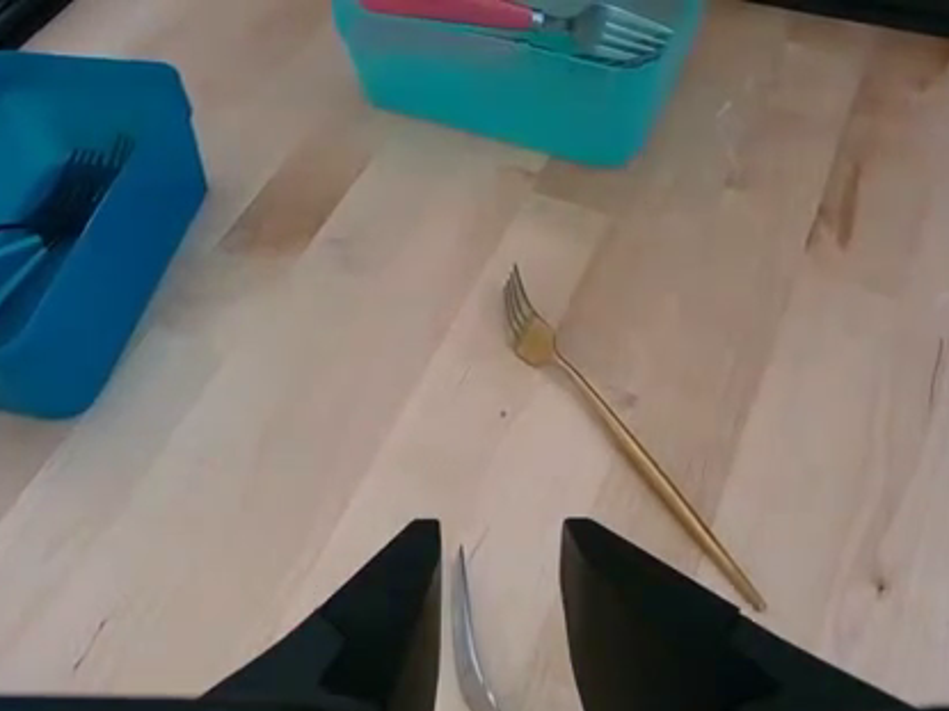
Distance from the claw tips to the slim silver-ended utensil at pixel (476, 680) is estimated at 18.5cm.
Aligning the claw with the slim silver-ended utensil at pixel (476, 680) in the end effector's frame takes 0.7cm right and 13.1cm down.
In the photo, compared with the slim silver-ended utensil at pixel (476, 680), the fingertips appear higher.
